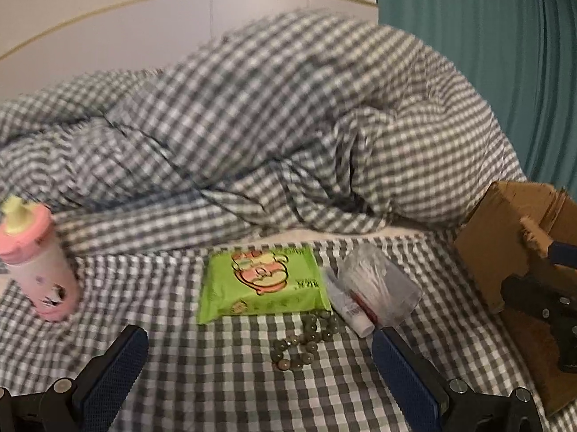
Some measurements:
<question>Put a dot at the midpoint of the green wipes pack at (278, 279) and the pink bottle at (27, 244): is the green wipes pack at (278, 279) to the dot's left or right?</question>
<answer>right</answer>
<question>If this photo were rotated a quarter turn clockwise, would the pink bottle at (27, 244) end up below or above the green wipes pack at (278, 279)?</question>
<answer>above</answer>
